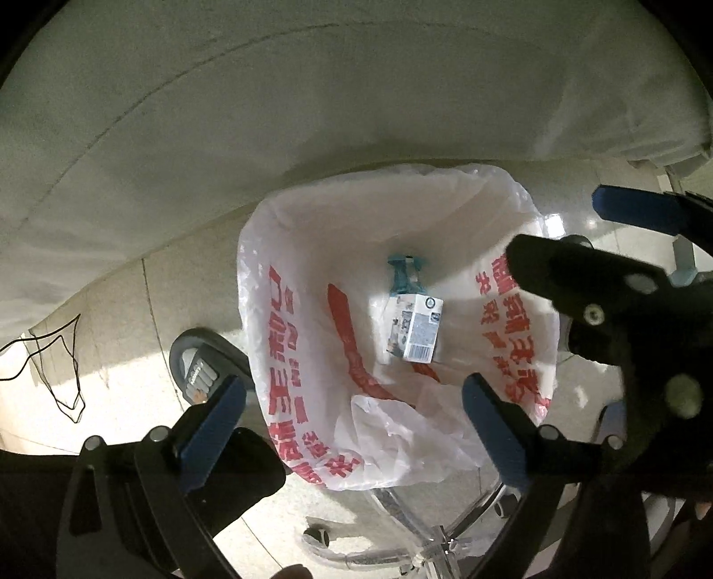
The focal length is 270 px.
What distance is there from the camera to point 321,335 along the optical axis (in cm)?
31.7

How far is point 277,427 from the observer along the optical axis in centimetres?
16.9

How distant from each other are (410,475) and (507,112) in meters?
0.261

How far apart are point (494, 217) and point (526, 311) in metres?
0.084

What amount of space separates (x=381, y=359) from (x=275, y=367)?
198 millimetres

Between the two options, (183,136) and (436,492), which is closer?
(183,136)

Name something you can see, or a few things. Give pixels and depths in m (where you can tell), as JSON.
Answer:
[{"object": "white bedsheet", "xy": [268, 112], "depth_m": 0.091}, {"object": "small white carton", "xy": [416, 332]}, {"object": "white plastic bag", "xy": [312, 276]}, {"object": "grey shoe", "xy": [201, 361], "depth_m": 0.311}, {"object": "thin black wire", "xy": [58, 374]}]

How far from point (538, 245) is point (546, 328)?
0.156m

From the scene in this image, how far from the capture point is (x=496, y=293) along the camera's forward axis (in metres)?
0.241

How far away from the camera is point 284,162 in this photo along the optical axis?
0.141m

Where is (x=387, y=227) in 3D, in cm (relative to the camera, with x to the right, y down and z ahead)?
(3.1, -6.7, 24.7)

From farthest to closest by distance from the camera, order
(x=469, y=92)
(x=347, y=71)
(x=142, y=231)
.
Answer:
(x=142, y=231) > (x=469, y=92) > (x=347, y=71)

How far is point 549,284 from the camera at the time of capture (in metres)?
0.061

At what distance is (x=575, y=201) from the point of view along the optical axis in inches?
15.51

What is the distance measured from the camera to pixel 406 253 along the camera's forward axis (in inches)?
13.32

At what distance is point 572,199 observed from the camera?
39.4cm

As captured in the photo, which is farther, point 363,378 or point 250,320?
point 363,378

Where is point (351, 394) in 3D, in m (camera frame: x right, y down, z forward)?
(-0.002, 0.108, 0.296)
